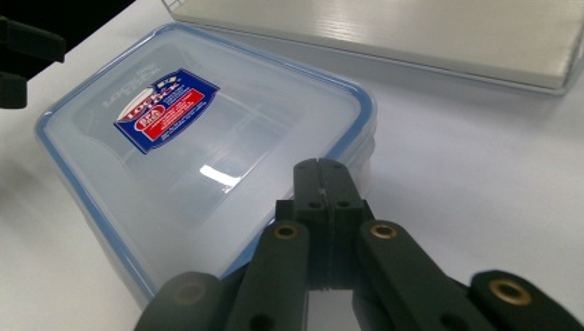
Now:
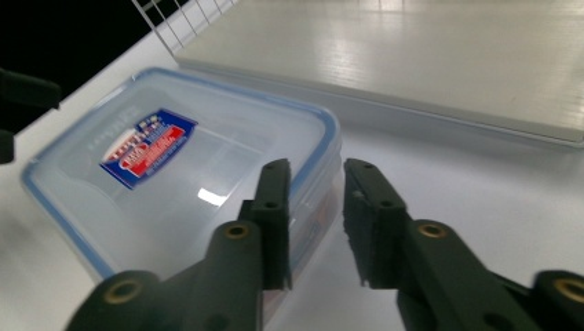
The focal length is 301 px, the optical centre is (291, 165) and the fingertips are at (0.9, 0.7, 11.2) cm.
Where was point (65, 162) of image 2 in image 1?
[79, 116]
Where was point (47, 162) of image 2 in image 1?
[61, 114]
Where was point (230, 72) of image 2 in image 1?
[229, 28]
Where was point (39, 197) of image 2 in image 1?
[50, 150]
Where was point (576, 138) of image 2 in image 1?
[555, 85]
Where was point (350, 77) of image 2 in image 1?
[347, 32]
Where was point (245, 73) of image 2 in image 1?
[244, 30]
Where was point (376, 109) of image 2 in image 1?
[371, 63]
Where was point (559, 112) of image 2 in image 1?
[542, 61]
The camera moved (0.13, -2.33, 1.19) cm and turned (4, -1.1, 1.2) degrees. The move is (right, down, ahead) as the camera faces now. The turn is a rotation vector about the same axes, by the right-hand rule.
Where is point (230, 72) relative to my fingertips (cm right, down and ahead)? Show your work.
Match in image 1: (229, 28)
Lens distortion: small
Corrected for the turn = (229, 28) rotated by (-4, 1.1, -1.2) degrees = (234, 54)
Disparity in y = 54 − 72 = -18 px
Pixels from centre = 54 − 165 = -111 px
Depth = (focal length × move down − pixels from centre × move ahead) ÷ disparity = (301 × (-2.33) − (-111) × 1.19) ÷ (-18) = (-701.33 − (-132.09)) ÷ (-18) = -569.24 ÷ (-18) = 31.6 cm
Right of the camera = (x − centre x) × depth ÷ focal length = (230 − 291) × 31.6 ÷ 301 = -6.4 cm
Down from the camera = (y − centre y) × depth ÷ focal length = (72 − 165) × 31.6 ÷ 301 = -9.8 cm
Offset = (right, down, depth) − fingertips = (-6.4, -9.8, 31.6) − (0.9, 0.7, 11.2) = (-7.3, -10.5, 20.4) cm
Between the fingers? no
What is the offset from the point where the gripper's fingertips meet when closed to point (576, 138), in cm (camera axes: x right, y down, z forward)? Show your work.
Match in image 1: (555, 85)
Lens distortion: small
Corrected for the turn = (555, 85) rotated by (-4, 1.1, -1.2) degrees = (559, 100)
Disparity in y = 100 − 138 = -38 px
Pixels from centre = 100 − 165 = -65 px
Depth = (focal length × move down − pixels from centre × move ahead) ÷ disparity = (301 × (-2.33) − (-65) × 1.19) ÷ (-38) = (-701.33 − (-77.35)) ÷ (-38) = -623.98 ÷ (-38) = 16.4 cm
Right of the camera ≈ 15.7 cm
Down from the camera ≈ -1.5 cm
Offset = (right, down, depth) − fingertips = (15.7, -1.5, 16.4) − (0.9, 0.7, 11.2) = (14.8, -2.2, 5.2) cm
Between the fingers? no
